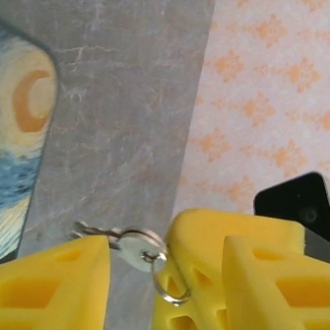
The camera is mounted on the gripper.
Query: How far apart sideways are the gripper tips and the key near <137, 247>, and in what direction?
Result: 8 mm to the left
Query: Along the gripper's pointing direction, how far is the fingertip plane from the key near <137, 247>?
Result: 11 mm
